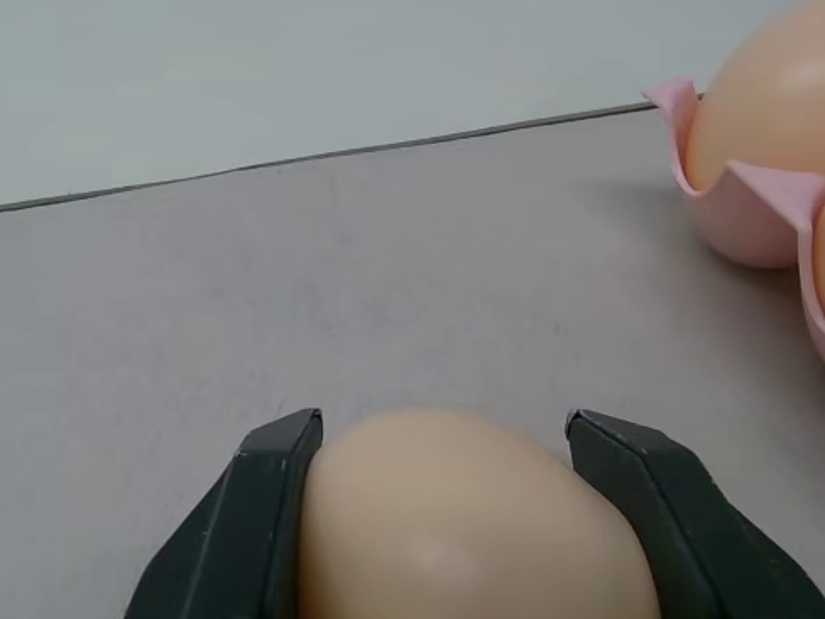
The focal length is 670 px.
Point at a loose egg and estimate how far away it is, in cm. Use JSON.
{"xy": [475, 592], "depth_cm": 6.6}
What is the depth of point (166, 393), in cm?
12.7
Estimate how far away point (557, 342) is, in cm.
13.5
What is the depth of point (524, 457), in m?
0.078
